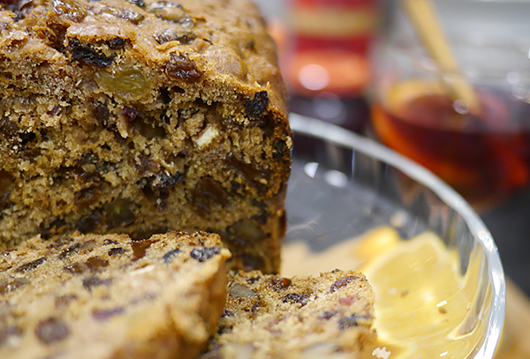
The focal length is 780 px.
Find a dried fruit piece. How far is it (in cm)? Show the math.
Location: (124, 82)
Edges: (94, 78), (150, 86)
Size in the image = sqrt((150 - 94)^2 + (86 - 78)^2) = 57 px
Physical size: about 1.5 cm
Depth = focal length * physical size / size in the image = 780 * 1.5 / 57 = 20.5 cm
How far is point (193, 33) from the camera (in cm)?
21.8
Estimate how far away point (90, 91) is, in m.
0.210
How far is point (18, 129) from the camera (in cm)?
21.4
